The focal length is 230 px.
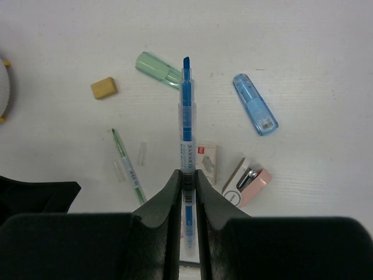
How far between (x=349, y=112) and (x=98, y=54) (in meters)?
0.351

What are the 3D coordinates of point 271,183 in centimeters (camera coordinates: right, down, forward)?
(10.7, 5.4, 30.4)

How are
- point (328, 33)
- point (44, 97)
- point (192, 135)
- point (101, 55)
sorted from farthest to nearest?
point (44, 97)
point (101, 55)
point (328, 33)
point (192, 135)

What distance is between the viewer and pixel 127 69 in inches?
12.93

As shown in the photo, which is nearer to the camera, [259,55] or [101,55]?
[259,55]

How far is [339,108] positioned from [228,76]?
145 millimetres

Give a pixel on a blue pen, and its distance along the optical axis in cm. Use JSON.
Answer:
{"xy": [187, 111], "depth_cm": 12.3}

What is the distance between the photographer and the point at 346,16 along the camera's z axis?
0.904 feet

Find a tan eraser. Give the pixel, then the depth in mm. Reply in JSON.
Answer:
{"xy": [103, 87], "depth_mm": 324}

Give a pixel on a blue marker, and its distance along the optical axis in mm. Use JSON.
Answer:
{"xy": [256, 104], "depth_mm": 288}

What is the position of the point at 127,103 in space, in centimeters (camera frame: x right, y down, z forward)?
(-9.3, -5.8, 33.2)

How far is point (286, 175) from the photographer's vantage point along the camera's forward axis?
30.1 cm

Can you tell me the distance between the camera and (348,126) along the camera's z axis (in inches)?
11.16

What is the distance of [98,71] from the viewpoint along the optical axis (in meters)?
0.337

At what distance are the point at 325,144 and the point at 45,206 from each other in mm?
339

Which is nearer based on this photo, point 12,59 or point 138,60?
point 138,60

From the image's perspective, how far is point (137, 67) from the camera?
1.037 feet

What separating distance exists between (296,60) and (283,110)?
0.064m

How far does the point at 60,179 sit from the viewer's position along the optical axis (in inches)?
14.22

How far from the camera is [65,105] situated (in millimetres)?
350
